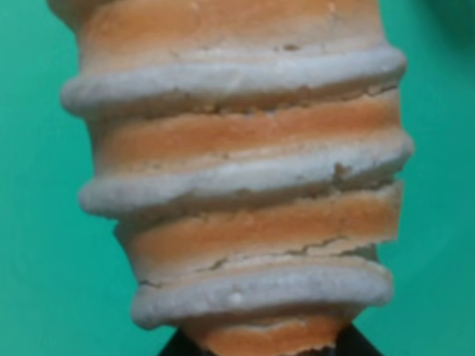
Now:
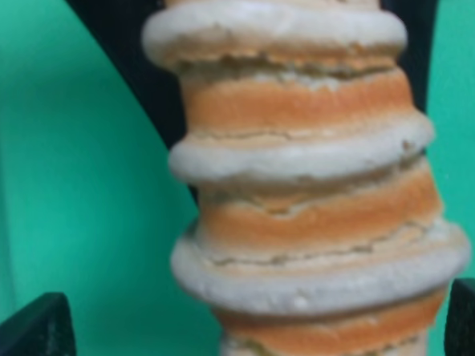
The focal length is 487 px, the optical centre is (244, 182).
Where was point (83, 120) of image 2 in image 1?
out of view
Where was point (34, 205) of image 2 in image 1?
out of view
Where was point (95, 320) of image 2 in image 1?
out of view
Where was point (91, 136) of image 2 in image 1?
out of view
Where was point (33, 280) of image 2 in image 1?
out of view
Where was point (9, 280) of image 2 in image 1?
out of view
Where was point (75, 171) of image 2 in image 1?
out of view
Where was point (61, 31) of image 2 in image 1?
out of view
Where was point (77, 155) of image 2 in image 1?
out of view
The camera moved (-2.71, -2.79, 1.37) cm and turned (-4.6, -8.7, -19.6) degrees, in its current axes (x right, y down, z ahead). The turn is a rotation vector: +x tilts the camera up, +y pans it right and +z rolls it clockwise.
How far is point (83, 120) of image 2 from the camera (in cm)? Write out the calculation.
In image 1: out of view, so can't triangulate
Estimated depth ≈ 29.4 cm
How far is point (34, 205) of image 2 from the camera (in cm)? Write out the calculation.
In image 1: out of view, so can't triangulate
Estimated depth ≈ 29.1 cm
